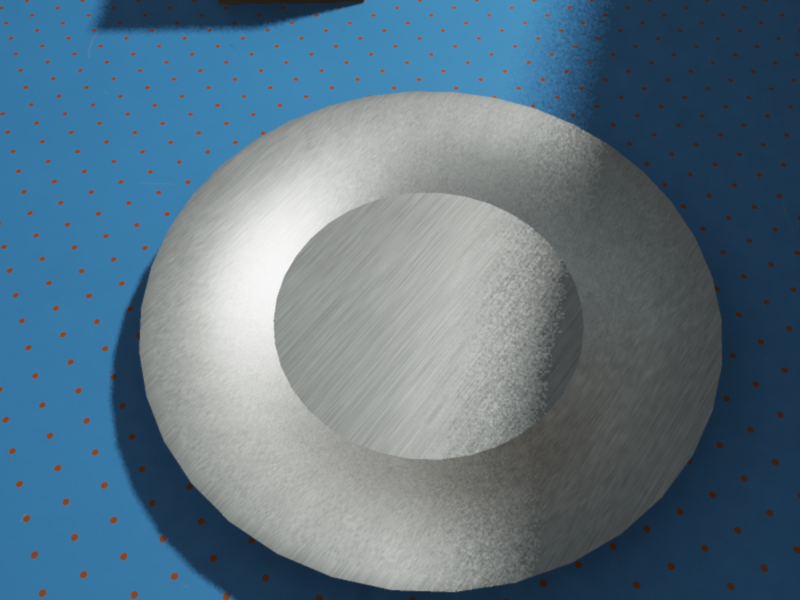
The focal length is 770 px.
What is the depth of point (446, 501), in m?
0.188
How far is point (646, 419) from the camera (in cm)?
19.6
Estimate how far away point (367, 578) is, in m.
0.174
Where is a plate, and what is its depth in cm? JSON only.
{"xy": [430, 341], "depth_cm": 21.8}
